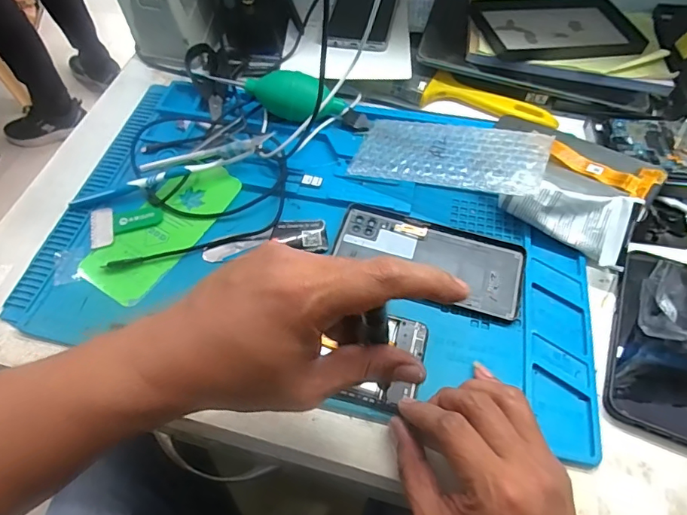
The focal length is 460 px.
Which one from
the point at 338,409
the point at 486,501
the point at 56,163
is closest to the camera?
the point at 486,501

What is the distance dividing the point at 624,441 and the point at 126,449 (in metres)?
0.517

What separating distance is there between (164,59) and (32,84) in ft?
3.902

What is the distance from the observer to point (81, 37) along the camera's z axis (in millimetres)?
1500

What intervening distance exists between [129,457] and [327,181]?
1.333 ft

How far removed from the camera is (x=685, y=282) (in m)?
0.476

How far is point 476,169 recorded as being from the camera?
1.354 feet

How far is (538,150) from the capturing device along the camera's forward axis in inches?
16.44

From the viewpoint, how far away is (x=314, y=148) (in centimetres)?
48.1

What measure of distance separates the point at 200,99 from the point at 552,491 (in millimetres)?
485

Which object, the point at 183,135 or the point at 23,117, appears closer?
the point at 183,135

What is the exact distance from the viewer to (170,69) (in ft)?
1.838

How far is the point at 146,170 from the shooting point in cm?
45.1

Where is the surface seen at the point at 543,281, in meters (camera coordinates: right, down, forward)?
(0.169, 0.020, 0.400)

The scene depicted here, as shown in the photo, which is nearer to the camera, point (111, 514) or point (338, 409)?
point (338, 409)

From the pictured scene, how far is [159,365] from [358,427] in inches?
6.42

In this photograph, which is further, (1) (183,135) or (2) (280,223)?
(1) (183,135)

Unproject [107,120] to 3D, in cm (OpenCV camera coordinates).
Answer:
(-26.5, -15.4, 50.6)

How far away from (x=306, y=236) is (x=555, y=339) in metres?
0.220

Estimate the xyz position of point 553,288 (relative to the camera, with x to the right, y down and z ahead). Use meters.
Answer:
(0.174, 0.026, 0.395)

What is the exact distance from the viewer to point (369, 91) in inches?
20.45

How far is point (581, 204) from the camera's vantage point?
40.0cm

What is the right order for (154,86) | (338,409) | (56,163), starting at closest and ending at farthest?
(338,409)
(56,163)
(154,86)
